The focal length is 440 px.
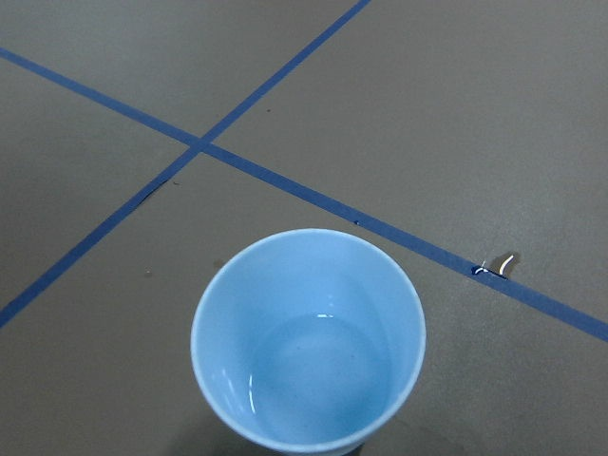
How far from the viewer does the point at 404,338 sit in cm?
16.1

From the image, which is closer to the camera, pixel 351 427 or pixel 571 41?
pixel 351 427

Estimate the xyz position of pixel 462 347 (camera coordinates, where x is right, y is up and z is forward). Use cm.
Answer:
(7.9, -6.1, 22.0)

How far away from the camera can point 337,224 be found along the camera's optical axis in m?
0.272

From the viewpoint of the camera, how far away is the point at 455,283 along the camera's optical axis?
0.242 meters

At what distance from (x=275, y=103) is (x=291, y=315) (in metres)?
0.201

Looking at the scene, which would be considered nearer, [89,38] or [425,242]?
[425,242]

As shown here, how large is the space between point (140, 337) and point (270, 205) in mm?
110

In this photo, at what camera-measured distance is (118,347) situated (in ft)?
0.765

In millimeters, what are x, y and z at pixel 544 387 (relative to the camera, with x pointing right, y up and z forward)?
(113, -76, 206)

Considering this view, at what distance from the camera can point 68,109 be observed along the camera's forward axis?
36.2 cm

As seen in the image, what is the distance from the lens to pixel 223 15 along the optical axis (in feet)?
1.430

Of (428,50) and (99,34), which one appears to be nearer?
(428,50)

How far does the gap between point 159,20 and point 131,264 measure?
0.958 ft

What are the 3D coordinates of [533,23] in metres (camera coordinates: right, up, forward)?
(0.205, 0.182, 0.391)

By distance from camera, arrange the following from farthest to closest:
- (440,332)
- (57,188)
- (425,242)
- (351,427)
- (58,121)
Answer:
(58,121) > (57,188) > (425,242) > (440,332) > (351,427)

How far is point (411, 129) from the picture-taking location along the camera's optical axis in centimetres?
31.8

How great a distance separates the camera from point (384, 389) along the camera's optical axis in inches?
7.47

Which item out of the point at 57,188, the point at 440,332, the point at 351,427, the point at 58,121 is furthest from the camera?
the point at 58,121

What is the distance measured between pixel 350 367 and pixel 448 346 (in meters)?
0.054

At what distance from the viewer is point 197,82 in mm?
372

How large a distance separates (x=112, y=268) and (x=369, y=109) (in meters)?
0.213

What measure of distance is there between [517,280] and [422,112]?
5.83 inches
